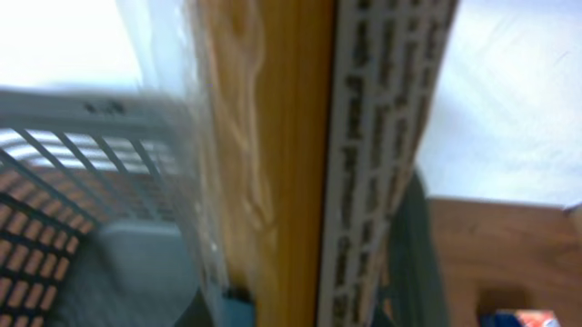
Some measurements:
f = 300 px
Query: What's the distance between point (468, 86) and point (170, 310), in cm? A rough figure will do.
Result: That's roughly 46 cm.
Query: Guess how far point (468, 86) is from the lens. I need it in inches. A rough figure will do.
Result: The depth is 12 in.
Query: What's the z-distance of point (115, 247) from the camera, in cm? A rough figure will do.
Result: About 43 cm from the camera.
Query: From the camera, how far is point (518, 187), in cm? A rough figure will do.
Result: 49 cm or so.
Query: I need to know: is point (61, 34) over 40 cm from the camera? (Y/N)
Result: N
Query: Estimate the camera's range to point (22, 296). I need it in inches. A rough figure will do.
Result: Approximately 15 in.
